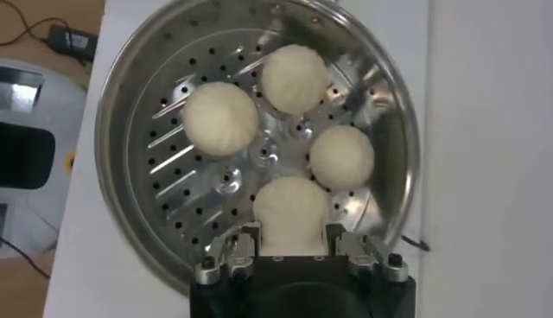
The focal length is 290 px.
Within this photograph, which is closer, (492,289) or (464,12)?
(492,289)

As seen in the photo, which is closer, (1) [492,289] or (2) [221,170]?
(2) [221,170]

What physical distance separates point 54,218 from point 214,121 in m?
0.877

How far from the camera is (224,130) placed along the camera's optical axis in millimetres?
267

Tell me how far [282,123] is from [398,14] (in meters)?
0.435

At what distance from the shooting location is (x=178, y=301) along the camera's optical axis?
0.418 m

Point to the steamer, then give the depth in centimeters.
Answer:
[130,130], 26.9 centimeters

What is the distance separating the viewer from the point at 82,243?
396mm

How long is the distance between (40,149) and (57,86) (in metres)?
0.196

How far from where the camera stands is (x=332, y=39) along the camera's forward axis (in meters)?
0.303

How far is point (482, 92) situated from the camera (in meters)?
0.494

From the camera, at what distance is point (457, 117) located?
0.537 meters

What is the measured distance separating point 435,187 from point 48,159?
101.3 centimetres

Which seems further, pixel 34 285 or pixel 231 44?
pixel 34 285

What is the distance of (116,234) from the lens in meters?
0.409

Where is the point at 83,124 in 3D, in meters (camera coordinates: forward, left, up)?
(0.414, 0.287, 0.059)

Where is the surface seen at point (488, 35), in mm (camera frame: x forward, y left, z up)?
(497, -371, 227)

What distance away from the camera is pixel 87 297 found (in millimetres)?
390
